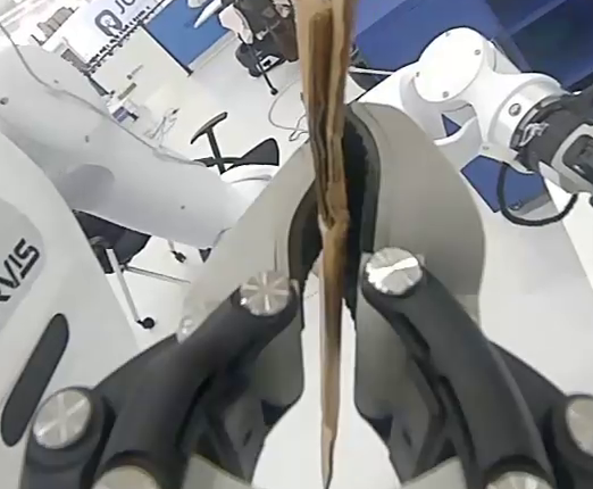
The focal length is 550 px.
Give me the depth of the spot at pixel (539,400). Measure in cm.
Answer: 8.0 cm.
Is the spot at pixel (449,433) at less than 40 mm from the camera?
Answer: No.
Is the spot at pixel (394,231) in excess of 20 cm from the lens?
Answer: No.
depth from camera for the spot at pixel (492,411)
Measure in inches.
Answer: 2.8 in.
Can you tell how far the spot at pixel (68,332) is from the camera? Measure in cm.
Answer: 31.5 cm.
